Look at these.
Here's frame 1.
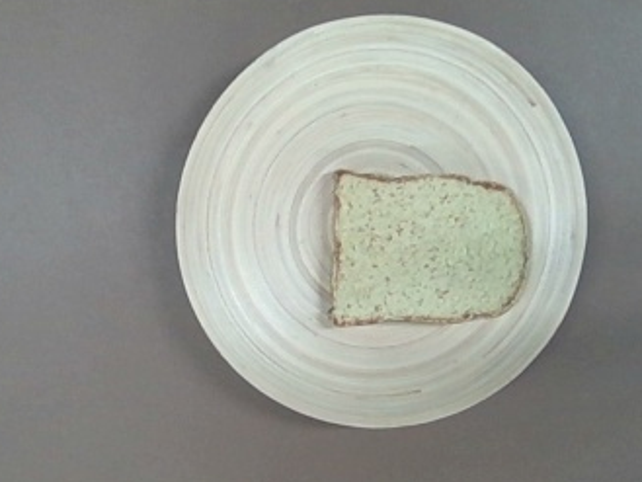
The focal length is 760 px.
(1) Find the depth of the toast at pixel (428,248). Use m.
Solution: approximately 0.571 m
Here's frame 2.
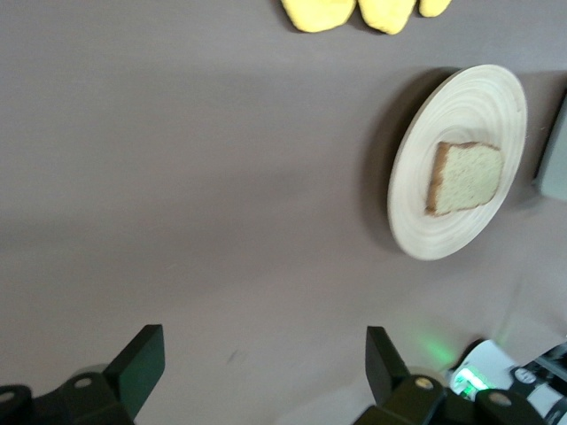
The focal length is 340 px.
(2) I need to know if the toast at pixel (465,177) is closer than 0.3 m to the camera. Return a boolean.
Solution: false
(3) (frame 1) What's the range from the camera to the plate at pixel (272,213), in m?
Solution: approximately 0.578 m
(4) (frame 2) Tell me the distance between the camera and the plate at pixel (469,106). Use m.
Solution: approximately 0.499 m
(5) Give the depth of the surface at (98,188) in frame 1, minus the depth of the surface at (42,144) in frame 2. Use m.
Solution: 0.303 m
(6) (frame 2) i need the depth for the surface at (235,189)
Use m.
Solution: approximately 0.387 m
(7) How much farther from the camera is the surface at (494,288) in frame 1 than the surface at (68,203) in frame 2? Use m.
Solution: 0.260 m
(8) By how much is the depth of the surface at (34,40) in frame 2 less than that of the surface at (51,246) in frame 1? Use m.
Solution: 0.325 m
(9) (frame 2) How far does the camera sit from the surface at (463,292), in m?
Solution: approximately 0.743 m
